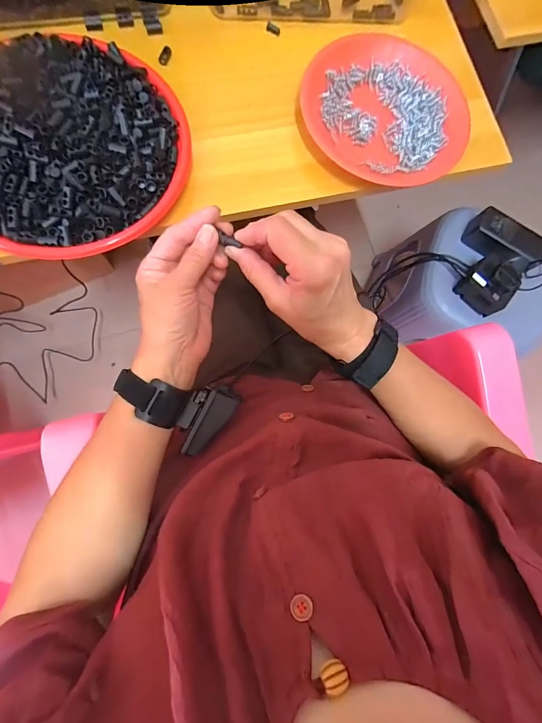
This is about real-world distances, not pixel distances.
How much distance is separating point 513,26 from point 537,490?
141.1 cm

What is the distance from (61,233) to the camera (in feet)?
1.016

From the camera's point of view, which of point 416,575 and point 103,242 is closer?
point 416,575

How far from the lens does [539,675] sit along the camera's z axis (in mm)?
149

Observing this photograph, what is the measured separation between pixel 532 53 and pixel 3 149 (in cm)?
146.2

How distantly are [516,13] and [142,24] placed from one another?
3.911 feet

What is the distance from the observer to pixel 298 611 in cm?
19.2

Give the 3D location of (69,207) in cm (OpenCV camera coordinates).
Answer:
(-18.3, -14.0, 30.7)

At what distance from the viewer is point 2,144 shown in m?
0.302

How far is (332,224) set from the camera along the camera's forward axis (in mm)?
939

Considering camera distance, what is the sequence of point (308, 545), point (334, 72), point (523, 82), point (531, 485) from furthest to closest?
1. point (523, 82)
2. point (334, 72)
3. point (531, 485)
4. point (308, 545)

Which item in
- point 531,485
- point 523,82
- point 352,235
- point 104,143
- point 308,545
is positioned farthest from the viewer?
point 523,82

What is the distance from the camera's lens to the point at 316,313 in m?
0.259

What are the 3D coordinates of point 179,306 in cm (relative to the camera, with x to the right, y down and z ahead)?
(-7.2, -4.3, 26.5)

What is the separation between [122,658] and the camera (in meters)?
0.201

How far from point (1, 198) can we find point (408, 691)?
45.0 centimetres

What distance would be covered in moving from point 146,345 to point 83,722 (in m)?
0.218

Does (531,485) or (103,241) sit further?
(103,241)

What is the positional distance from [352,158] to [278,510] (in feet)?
1.243

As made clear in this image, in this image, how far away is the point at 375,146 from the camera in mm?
392

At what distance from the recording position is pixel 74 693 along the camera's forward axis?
17.4 centimetres

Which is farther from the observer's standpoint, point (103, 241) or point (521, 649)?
point (103, 241)

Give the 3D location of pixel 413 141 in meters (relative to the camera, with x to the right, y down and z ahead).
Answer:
(0.166, -0.256, 0.394)
